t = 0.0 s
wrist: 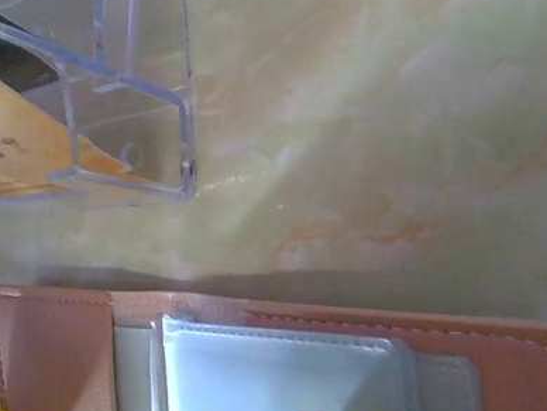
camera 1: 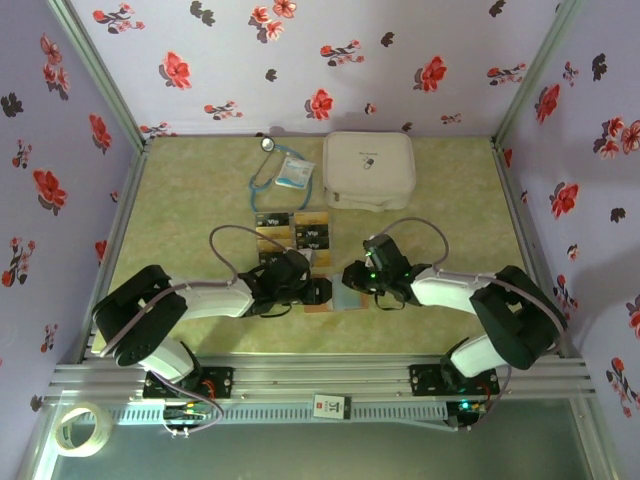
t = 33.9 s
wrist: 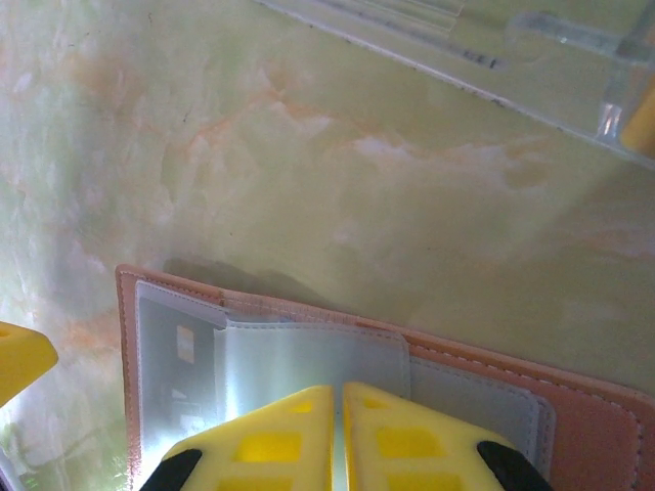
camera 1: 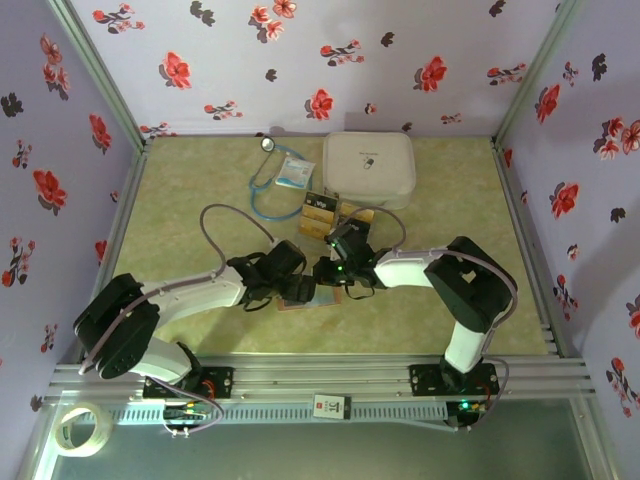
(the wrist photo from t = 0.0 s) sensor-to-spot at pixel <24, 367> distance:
15.8 centimeters.
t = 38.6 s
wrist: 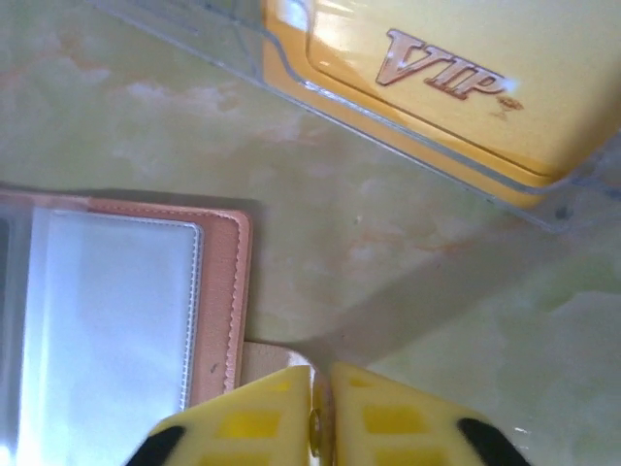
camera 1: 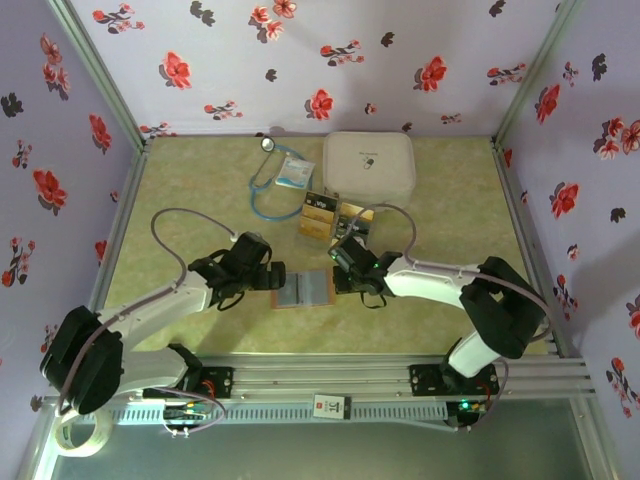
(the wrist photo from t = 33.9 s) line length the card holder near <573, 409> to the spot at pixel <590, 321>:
1.6 centimeters.
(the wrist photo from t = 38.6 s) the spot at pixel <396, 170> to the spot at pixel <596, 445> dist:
9.3 centimeters.
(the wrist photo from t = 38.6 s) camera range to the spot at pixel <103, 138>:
13.3 centimeters.
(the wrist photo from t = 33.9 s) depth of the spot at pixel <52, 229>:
21.0 centimeters.
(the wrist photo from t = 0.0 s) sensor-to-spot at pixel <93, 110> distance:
14.3 centimeters.
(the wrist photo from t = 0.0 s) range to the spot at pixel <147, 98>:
13.1 centimeters.
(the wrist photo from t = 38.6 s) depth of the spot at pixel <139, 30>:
13.0 centimeters.
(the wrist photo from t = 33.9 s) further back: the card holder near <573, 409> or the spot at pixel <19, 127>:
The spot at pixel <19, 127>.
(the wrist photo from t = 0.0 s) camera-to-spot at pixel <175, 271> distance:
12.9 centimeters.
